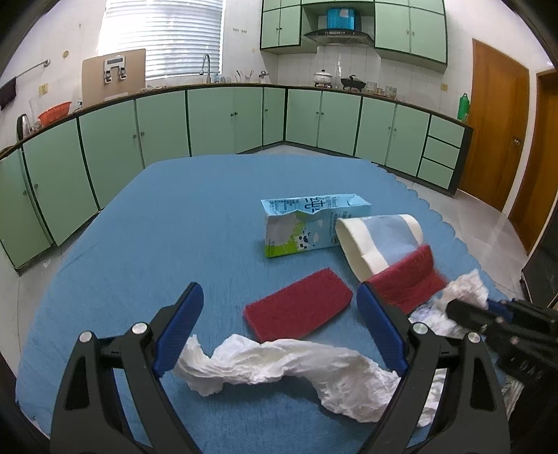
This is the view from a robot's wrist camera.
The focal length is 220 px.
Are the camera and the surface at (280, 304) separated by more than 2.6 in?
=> Yes.
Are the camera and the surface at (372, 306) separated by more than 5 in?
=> No.
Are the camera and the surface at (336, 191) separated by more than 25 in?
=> No.
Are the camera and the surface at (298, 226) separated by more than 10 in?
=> No.
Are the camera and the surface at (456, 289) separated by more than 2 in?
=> Yes.
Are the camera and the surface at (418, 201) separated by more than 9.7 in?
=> Yes.
